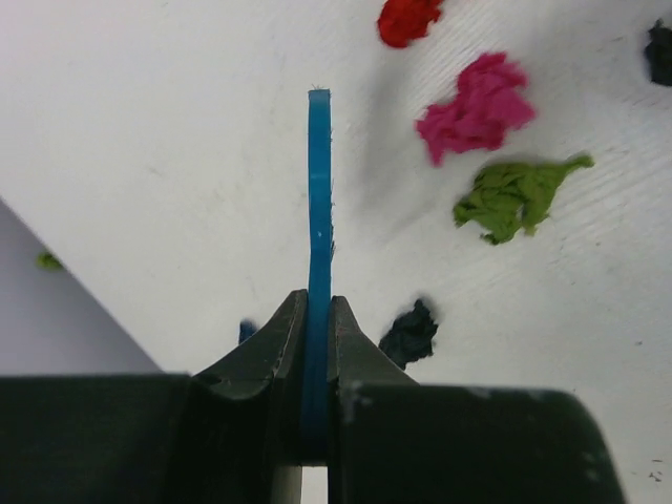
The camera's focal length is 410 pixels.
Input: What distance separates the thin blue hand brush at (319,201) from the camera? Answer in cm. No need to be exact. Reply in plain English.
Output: The camera is separated from the thin blue hand brush at (319,201) by 14 centimeters.
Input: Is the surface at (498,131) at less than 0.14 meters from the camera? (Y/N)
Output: N
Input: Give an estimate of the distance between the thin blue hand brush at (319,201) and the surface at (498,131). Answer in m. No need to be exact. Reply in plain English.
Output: The straight-line distance between the thin blue hand brush at (319,201) and the surface at (498,131) is 0.12 meters.
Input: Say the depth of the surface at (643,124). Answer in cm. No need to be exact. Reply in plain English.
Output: Relative to the camera, the surface at (643,124) sits at a depth of 20 centimeters.
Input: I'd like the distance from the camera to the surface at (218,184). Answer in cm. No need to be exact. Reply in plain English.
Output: The surface at (218,184) lies at roughly 32 centimeters from the camera.
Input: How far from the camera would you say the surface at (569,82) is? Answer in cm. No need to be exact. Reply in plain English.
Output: The distance between the lens and the surface at (569,82) is 21 centimeters.
